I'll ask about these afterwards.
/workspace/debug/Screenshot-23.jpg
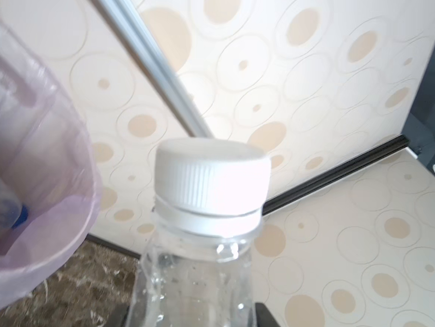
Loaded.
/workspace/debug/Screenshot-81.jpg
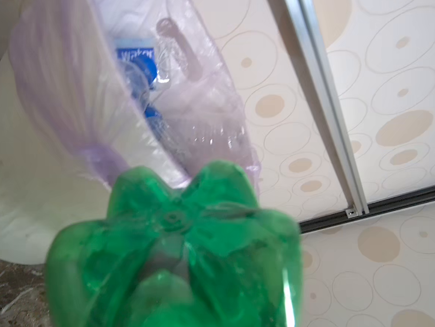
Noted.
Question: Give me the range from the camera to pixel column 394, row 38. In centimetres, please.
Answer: approximately 44.8 cm

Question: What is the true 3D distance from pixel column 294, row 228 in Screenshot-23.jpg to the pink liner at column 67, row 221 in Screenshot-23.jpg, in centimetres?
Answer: approximately 75.8 cm

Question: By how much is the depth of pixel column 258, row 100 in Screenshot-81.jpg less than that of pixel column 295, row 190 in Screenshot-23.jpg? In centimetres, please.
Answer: 35.8 cm

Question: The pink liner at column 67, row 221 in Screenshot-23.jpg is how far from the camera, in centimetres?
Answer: approximately 21.8 cm

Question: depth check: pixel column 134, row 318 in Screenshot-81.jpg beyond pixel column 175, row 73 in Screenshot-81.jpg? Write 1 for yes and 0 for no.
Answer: 0

